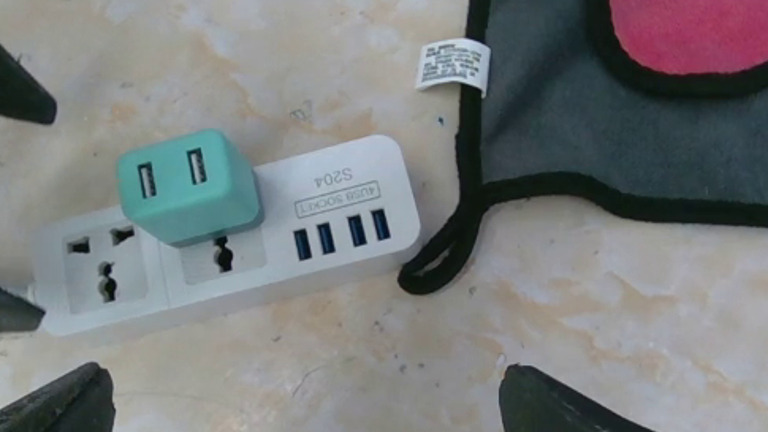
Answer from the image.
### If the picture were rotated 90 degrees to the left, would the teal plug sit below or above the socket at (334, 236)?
Below.

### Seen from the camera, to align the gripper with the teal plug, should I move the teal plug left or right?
Right.

